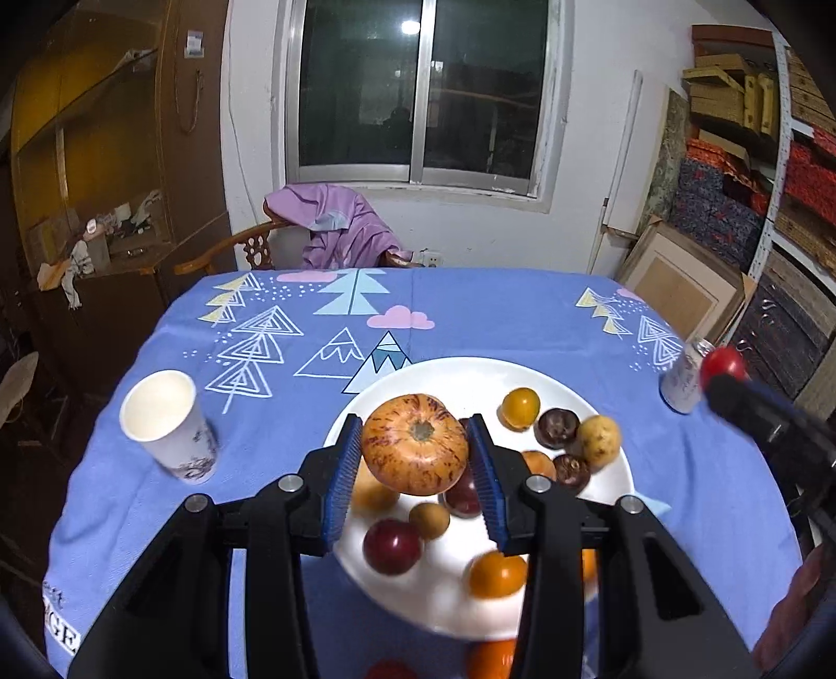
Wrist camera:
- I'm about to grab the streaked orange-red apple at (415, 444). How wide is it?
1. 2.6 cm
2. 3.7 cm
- 2
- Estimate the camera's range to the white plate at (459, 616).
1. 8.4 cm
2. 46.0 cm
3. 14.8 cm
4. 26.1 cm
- 3
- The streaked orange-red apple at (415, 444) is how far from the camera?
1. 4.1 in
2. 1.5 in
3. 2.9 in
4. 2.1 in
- 1
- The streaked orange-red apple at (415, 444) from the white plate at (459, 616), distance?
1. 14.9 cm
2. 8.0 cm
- 1
